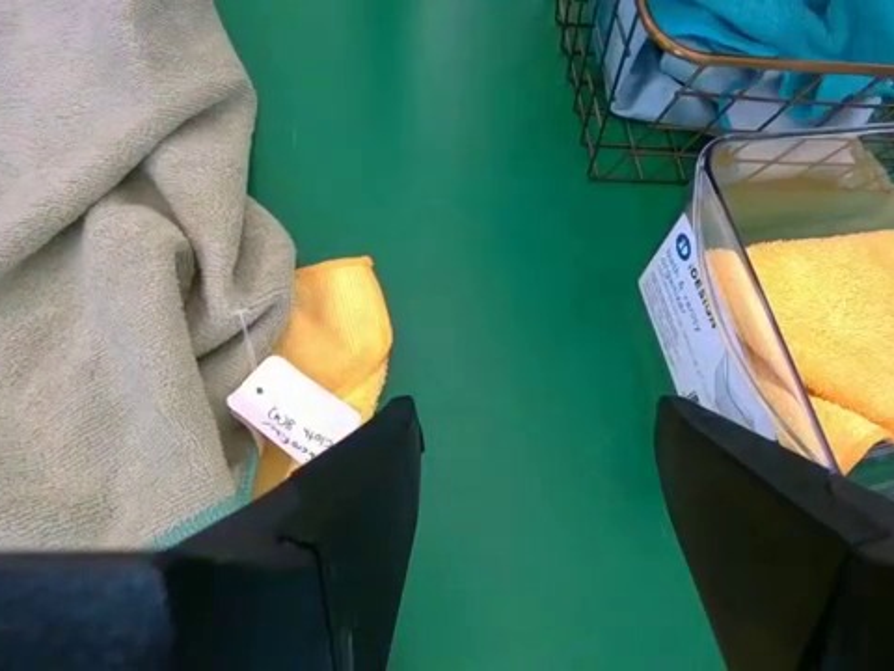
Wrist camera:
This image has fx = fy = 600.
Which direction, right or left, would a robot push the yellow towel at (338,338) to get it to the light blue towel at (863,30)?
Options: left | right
right
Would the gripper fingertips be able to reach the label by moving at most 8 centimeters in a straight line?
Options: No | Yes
No
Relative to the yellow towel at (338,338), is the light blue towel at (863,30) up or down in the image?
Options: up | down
up
